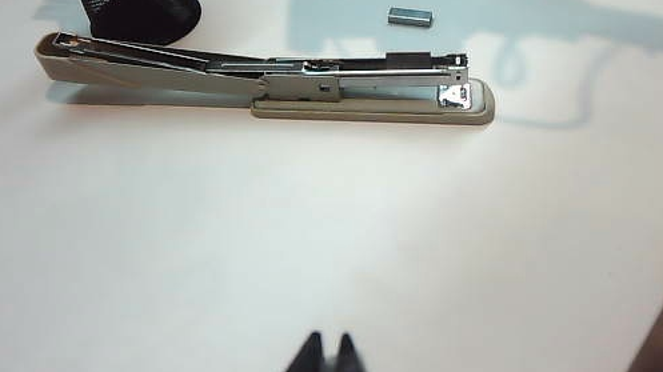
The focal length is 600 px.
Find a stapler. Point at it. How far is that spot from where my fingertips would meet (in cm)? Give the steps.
Where the fingertips would meet: pixel (328, 356), depth: about 9.5 cm
Stapler: pixel (404, 86), depth: about 39.1 cm
Forward = object depth - fingertip depth = 39.1 - 9.5 = 29.6 cm
Right of the fingertips: about 2.0 cm
Down from the fingertips: about -5.6 cm
Total distance = sqrt(forward^2 + right^2 + down^2) = sqrt(29.6^2 + 2.0^2 + (-5.6)^2) = 30.2 cm
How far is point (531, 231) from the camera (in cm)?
33.5
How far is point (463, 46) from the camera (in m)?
0.453
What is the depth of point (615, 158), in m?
0.372
